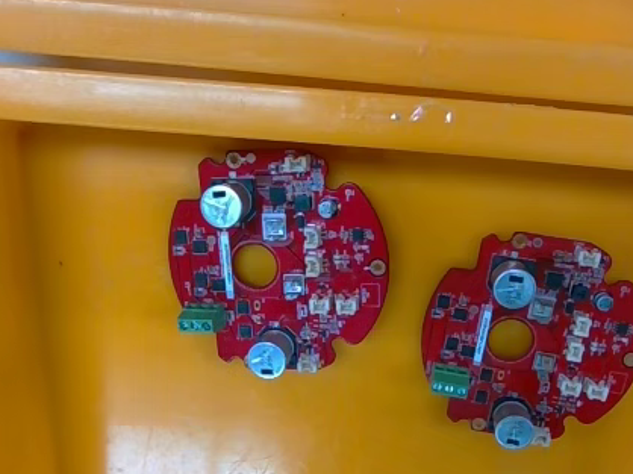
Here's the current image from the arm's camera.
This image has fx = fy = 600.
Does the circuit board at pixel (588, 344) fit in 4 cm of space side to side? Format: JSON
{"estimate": false}

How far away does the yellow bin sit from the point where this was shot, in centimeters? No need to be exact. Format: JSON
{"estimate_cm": 22}

